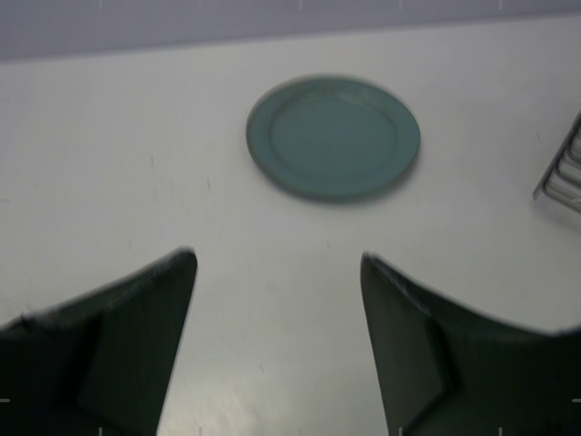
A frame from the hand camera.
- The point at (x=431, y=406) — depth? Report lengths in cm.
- 7.3 cm
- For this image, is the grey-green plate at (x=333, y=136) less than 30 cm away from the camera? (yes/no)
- No
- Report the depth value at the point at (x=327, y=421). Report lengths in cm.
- 28.8 cm
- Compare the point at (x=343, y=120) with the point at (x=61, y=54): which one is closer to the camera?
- The point at (x=343, y=120)
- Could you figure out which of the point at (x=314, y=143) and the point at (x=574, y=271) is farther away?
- The point at (x=314, y=143)
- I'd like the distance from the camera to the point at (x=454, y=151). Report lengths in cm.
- 45.4 cm
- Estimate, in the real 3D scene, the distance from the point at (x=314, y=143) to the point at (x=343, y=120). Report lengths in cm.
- 5.8 cm
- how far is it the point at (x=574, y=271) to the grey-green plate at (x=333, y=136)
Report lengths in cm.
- 30.0 cm
